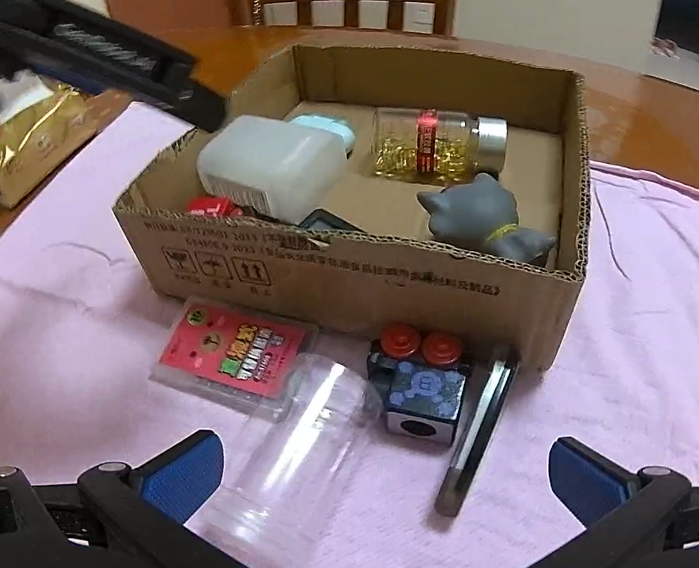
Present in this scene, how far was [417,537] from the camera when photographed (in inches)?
8.22

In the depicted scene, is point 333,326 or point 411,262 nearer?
point 411,262

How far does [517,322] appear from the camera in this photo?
22.9cm

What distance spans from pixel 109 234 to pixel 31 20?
0.923 ft

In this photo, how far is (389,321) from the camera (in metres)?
0.260

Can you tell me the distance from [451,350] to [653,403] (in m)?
0.121

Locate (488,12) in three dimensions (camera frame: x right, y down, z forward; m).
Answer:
(0.553, -1.141, 1.837)

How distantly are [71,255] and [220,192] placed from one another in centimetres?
14.4

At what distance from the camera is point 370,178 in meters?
0.356

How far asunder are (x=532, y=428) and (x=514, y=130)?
269 mm

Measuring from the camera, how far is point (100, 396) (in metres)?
0.273

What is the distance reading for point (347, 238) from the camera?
0.227 m

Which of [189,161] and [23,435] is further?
[189,161]

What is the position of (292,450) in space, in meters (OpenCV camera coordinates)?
(-0.029, 0.083, 0.245)

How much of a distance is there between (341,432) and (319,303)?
6.8 cm

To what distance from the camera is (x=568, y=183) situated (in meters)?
0.311

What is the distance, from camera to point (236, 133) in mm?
335

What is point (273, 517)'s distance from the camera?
0.721 feet

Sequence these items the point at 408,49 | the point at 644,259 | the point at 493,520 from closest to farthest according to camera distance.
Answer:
the point at 493,520, the point at 644,259, the point at 408,49

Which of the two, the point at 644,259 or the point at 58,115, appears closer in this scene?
the point at 644,259

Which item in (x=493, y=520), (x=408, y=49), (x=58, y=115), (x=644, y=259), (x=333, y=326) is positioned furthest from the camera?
(x=58, y=115)

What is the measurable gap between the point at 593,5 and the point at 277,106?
1852mm

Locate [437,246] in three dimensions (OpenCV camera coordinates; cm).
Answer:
(3.8, -1.6, 21.6)
